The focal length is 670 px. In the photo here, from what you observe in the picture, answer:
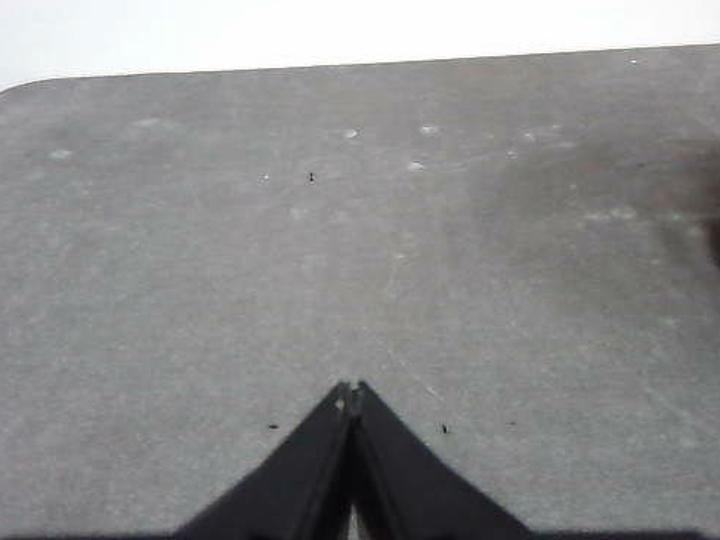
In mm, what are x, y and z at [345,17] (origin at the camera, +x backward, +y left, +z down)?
(-685, 15, -258)

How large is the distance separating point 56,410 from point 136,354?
0.146 ft

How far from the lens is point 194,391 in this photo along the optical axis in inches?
11.95

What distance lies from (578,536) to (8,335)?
350 millimetres

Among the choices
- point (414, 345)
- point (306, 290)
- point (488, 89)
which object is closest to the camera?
point (414, 345)

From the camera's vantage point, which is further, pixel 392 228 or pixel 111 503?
pixel 392 228

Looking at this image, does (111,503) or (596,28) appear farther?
(596,28)

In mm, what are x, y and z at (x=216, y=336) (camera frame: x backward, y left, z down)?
(-336, 72, 33)

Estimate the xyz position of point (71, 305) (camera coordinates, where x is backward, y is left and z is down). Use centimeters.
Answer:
(-36.3, 15.6, 1.9)

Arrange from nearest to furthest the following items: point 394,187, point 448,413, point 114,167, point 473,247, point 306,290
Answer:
point 448,413, point 306,290, point 473,247, point 394,187, point 114,167

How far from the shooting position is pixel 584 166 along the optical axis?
0.48m

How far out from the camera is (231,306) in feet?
1.17

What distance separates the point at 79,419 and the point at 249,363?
0.253ft

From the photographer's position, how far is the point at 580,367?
0.31 meters

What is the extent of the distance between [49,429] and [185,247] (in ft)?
0.49

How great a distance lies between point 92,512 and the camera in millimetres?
252

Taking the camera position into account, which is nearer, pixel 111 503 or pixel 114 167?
pixel 111 503

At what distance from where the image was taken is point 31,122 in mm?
614

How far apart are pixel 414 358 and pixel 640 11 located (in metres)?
0.54

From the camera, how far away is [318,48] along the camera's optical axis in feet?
2.30

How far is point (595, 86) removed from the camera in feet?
2.00

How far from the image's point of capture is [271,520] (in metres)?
0.08

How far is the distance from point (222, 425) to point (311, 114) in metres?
0.37
